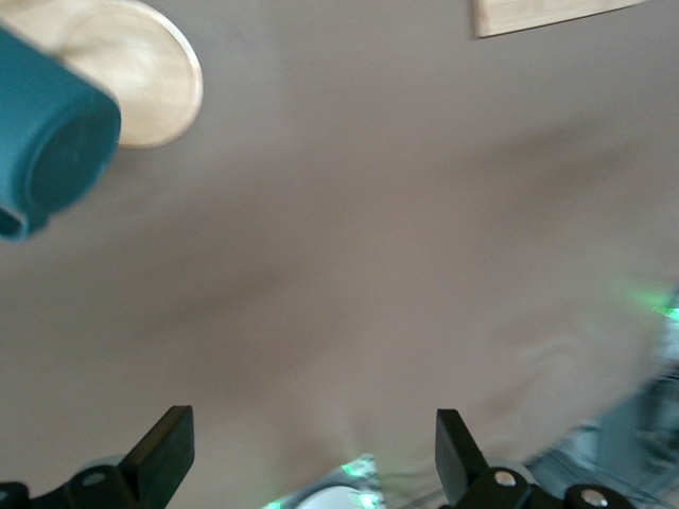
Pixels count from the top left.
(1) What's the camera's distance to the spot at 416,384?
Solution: 0.720 m, roughly.
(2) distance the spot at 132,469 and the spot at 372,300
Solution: That's roughly 0.523 m.
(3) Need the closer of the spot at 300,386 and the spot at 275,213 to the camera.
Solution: Should be the spot at 275,213.
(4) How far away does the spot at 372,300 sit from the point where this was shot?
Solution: 0.626 m, roughly.
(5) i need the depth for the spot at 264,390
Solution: Around 0.591 m.
